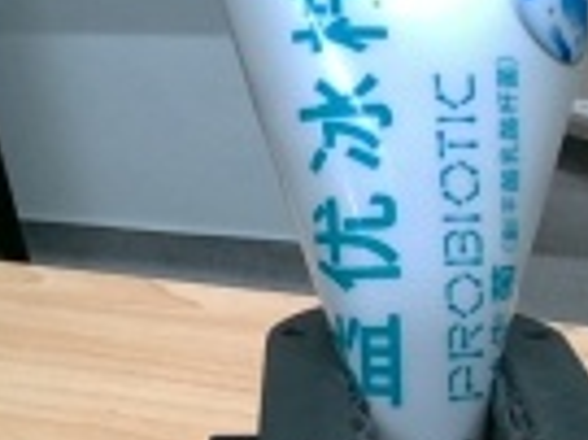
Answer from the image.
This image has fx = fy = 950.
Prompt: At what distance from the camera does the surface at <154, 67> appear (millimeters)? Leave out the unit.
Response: 1430

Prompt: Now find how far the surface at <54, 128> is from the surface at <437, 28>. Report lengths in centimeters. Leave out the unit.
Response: 151.7

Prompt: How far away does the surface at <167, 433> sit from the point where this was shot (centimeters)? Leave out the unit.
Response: 33.1

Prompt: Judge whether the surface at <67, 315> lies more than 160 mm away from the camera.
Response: Yes

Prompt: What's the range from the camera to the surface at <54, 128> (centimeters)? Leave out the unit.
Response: 153.9

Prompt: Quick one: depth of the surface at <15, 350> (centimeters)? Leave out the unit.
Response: 38.8

